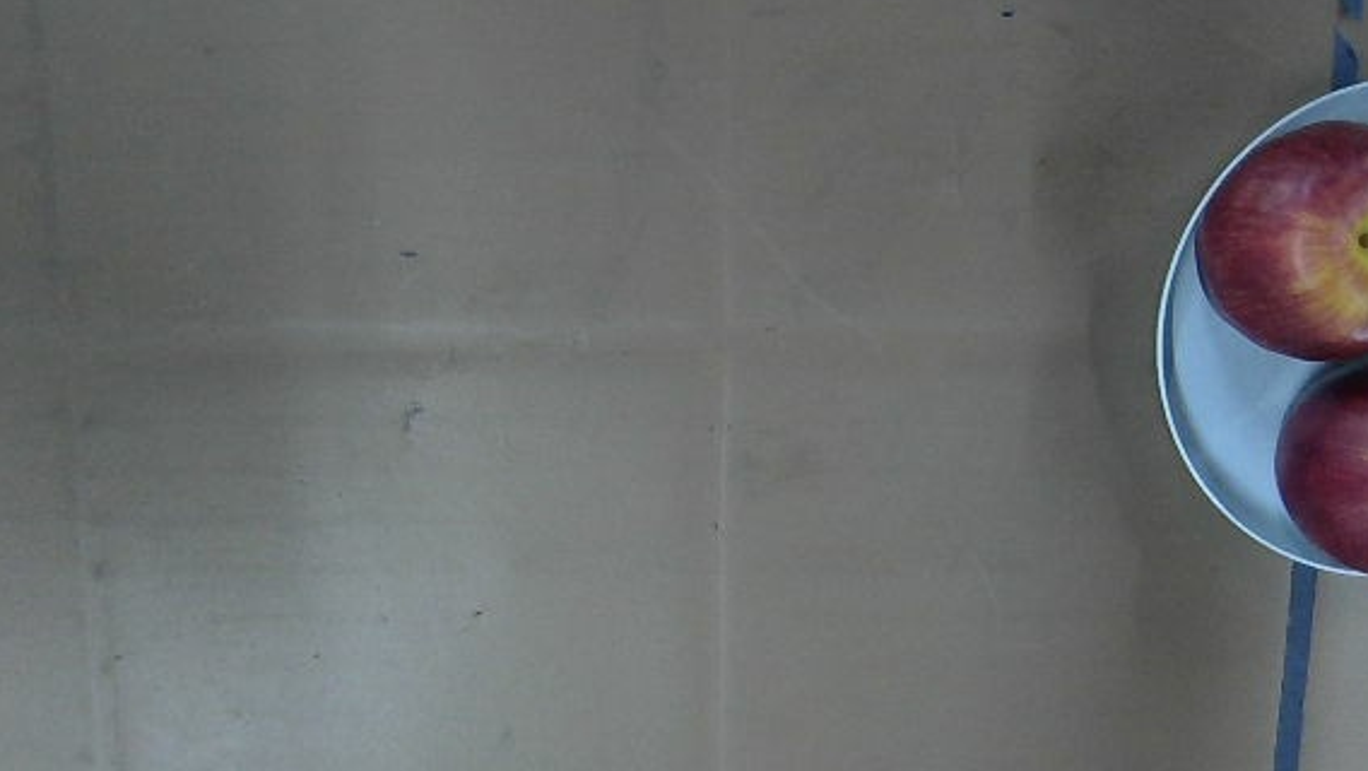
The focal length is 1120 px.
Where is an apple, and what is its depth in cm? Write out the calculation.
Pixel: (1321, 234)
Edge pixels: (1317, 124), (1317, 357)
Size in the image = 357 - 124 = 233 px
Actual size ~ 7.7 cm
Depth = focal length * actual size / size in the image = 1120 * 7.7 / 233 = 37.0 cm
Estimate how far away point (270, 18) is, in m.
0.410
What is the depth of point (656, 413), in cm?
43.4
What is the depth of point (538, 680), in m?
0.450
